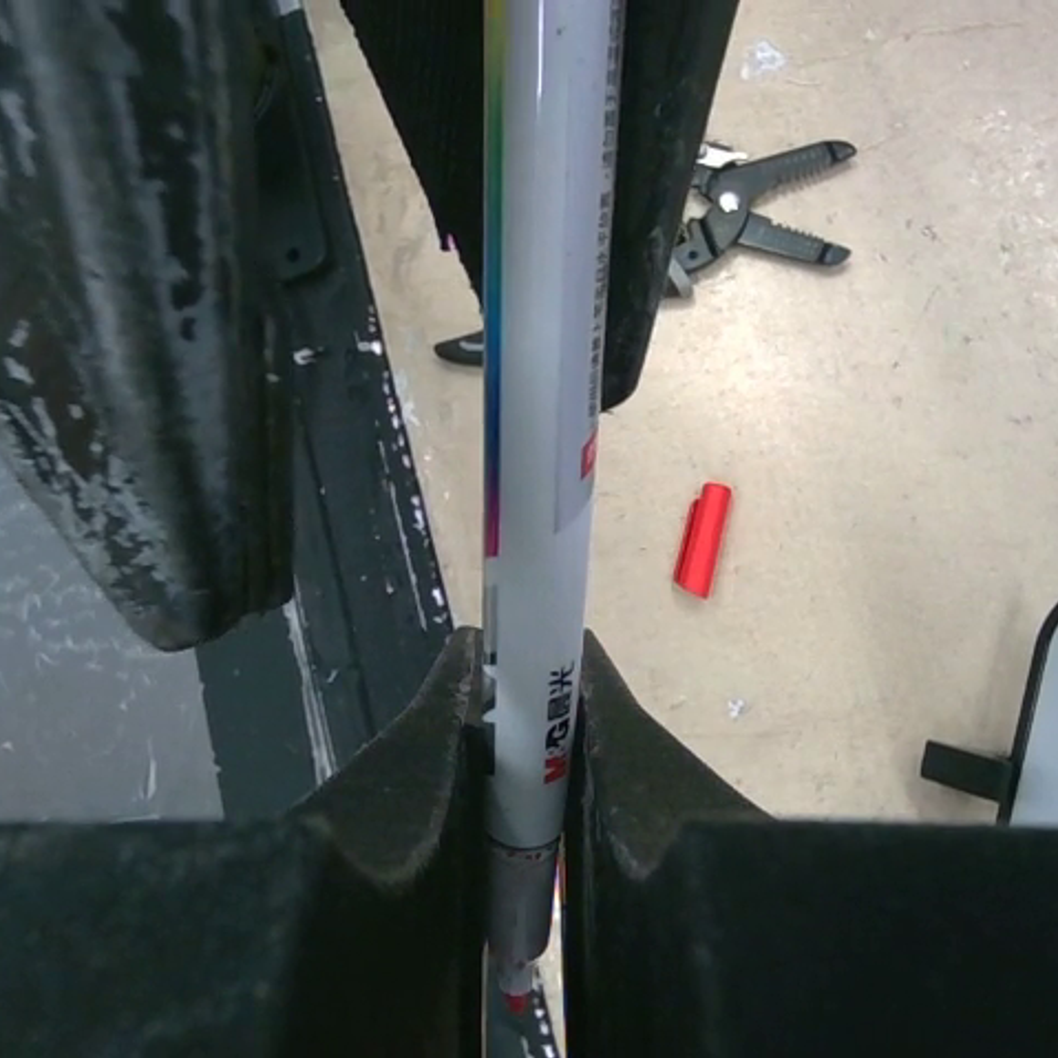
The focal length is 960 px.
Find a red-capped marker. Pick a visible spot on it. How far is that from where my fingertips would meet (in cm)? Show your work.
Where the fingertips would meet: at (524, 714), depth ≈ 14.8 cm
Red-capped marker: at (710, 506), depth ≈ 35.2 cm
Forward = object depth - fingertip depth = 35.2 - 14.8 = 20.4 cm
Right of the fingertips ≈ 6.5 cm
Down from the fingertips ≈ -4.0 cm
Straight-line distance = √(forward² + right² + down²) = √(20.4² + 6.5² + (-4.0)²) = 21.8 cm
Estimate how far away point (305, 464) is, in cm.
40.0
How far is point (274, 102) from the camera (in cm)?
42.8
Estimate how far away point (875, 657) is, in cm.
33.9
